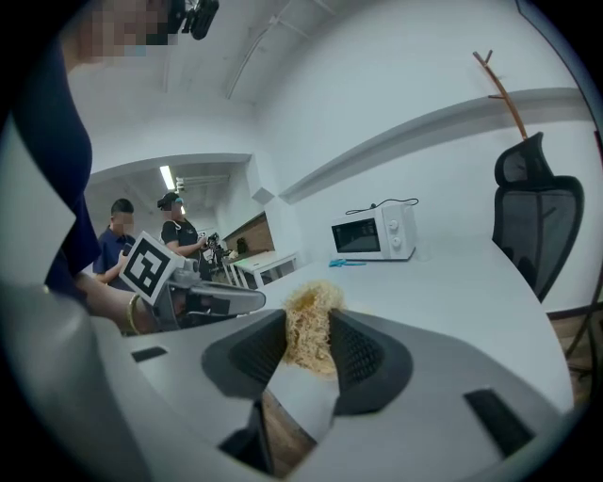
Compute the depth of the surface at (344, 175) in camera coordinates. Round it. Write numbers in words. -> one hundred fifteen centimetres
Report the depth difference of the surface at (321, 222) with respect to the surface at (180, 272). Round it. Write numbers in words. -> one hundred thirty-four centimetres
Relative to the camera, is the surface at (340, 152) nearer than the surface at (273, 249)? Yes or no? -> yes
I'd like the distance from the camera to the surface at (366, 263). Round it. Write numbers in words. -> sixty-seven centimetres
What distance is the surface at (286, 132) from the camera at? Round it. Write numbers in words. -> one hundred thirty-two centimetres
